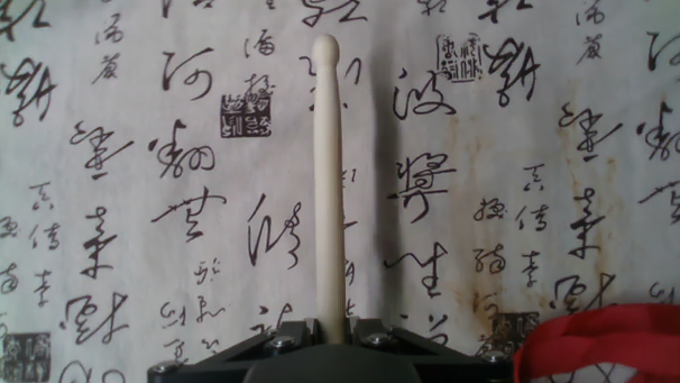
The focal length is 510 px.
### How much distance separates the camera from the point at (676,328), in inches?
11.8

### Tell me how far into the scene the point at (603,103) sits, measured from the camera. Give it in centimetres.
32.0

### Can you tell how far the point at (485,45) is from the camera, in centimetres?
32.1

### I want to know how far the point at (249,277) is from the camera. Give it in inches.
12.5

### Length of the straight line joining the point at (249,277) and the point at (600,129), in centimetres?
23.9

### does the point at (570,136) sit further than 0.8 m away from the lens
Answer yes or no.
No.

